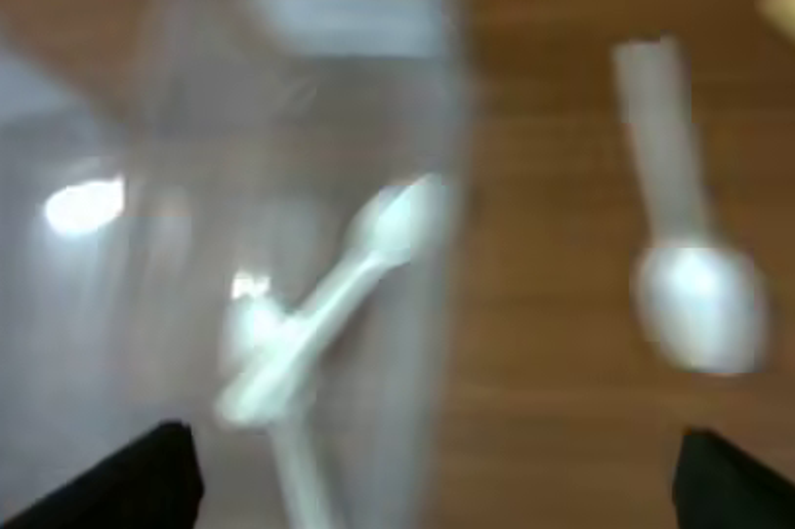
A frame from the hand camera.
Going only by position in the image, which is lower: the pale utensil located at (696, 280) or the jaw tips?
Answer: The jaw tips.
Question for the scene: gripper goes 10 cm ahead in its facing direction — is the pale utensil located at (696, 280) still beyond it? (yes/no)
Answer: Yes.
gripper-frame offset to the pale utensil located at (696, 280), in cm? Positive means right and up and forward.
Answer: [12.2, -7.8, 18.9]
